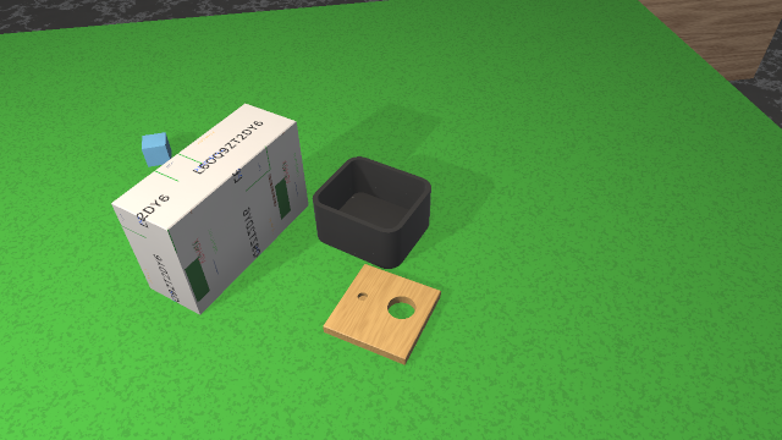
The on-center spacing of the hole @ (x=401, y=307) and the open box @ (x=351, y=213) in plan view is 9.8 centimetres.
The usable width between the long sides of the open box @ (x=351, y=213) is 6.6 centimetres.
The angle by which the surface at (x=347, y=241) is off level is 90°.
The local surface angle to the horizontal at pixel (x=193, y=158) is 0°.
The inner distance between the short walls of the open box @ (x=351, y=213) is 7.6 centimetres.
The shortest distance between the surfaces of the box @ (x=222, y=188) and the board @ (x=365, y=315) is 8.8 centimetres.
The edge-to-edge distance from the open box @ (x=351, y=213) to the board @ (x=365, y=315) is 0.8 centimetres.
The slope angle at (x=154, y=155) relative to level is 90°.
